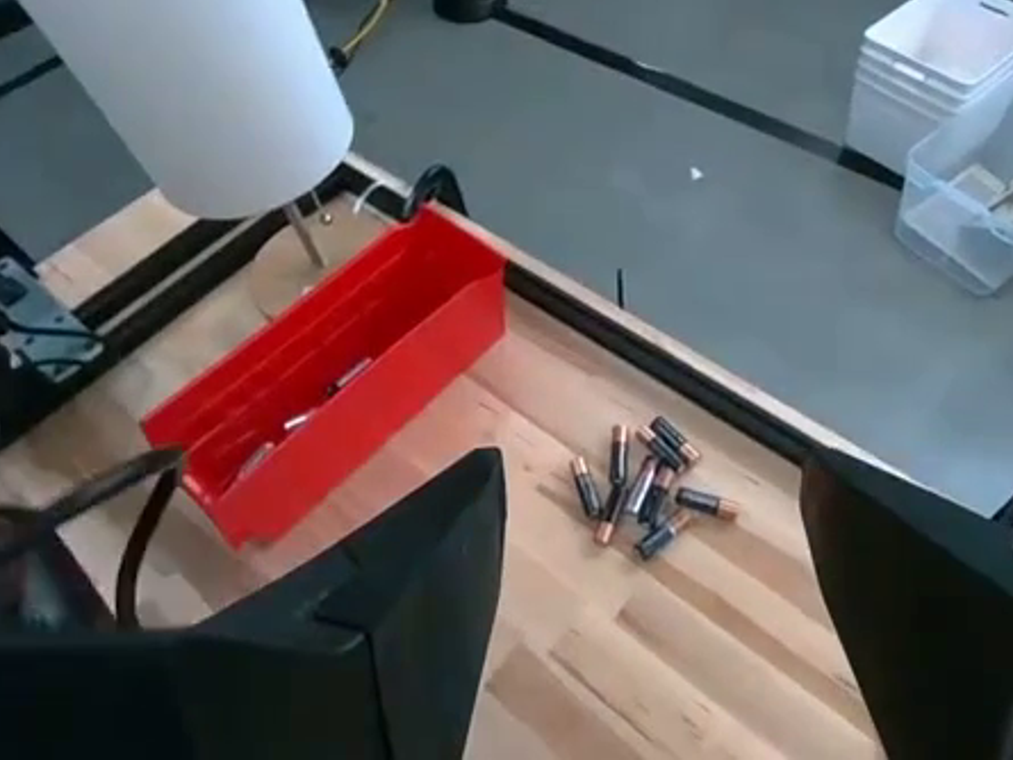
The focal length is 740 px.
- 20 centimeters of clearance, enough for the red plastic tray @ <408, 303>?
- Yes.
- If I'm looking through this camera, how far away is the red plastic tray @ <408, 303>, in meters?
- 0.673 meters.
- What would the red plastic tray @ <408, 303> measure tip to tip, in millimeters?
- 308 millimeters.
